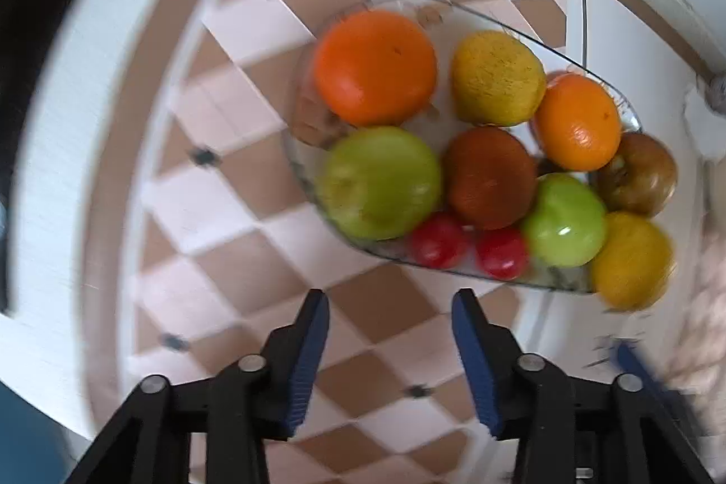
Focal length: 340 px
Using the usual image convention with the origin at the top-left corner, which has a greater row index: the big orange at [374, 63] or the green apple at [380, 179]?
the green apple
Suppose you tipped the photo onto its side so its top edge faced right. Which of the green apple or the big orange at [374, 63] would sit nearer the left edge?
the green apple
